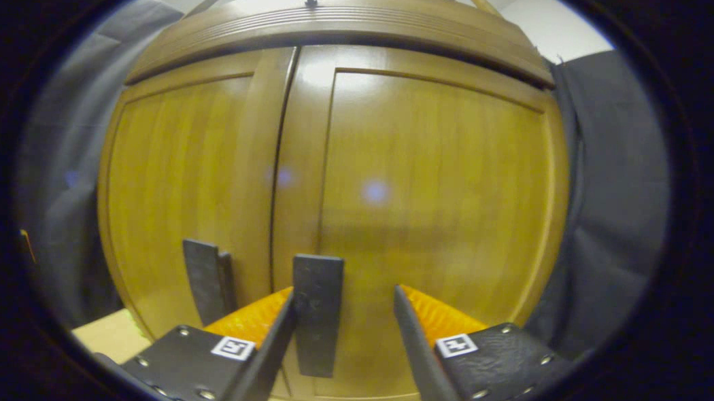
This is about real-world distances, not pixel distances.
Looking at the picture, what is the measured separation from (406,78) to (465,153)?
0.261ft

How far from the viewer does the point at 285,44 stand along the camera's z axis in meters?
0.142

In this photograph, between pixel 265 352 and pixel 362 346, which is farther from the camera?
pixel 362 346

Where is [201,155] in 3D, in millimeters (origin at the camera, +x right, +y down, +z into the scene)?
(-128, -42, 142)

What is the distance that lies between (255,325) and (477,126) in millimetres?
210

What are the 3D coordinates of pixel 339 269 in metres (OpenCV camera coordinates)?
(-0.009, 0.044, 0.117)

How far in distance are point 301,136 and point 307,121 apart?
0.013m

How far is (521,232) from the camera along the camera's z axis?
14.7 cm

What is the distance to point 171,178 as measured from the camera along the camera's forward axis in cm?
14.2

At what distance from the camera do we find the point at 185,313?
5.88 inches

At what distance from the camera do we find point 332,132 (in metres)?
0.143

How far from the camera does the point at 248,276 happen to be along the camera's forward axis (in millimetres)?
144

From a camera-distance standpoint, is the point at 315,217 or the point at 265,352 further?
the point at 315,217

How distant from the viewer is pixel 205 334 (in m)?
0.059

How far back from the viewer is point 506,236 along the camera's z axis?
147mm

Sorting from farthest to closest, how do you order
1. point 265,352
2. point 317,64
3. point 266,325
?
point 317,64
point 266,325
point 265,352

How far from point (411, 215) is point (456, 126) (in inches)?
3.30

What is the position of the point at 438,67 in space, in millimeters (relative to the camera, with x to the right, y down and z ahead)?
(70, -125, 140)

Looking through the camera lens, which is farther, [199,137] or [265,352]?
[199,137]

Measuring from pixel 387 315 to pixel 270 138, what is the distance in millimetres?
177

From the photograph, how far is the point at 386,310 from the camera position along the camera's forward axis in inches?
5.87

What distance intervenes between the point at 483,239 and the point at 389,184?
0.090m

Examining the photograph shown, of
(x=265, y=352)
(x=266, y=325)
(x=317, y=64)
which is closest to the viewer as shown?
(x=265, y=352)
